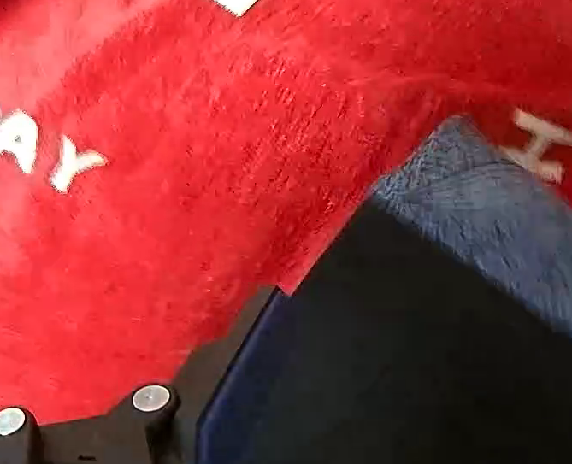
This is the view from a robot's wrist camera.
The distance from the camera to the point at 144,155 is 23.7 cm.
Looking through the camera, the point at 386,182 is about 19.6 cm away.
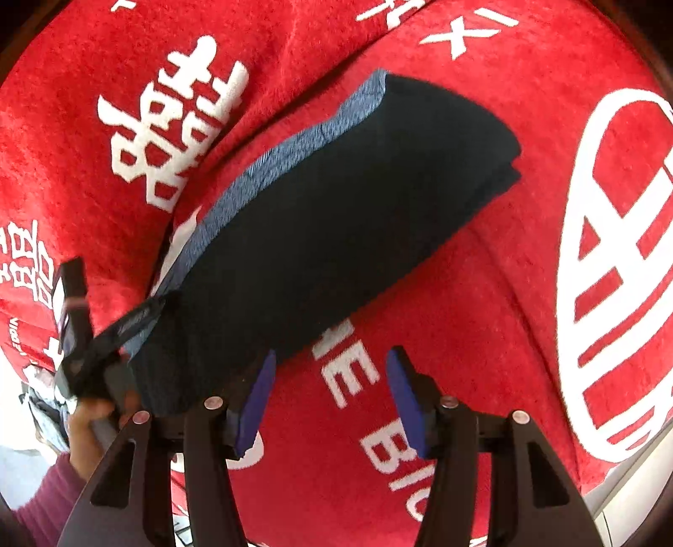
The distance from the camera to the point at 122,357 is 16.2 cm.
Looking through the camera, the point at 390,193 is about 14.8 cm away.
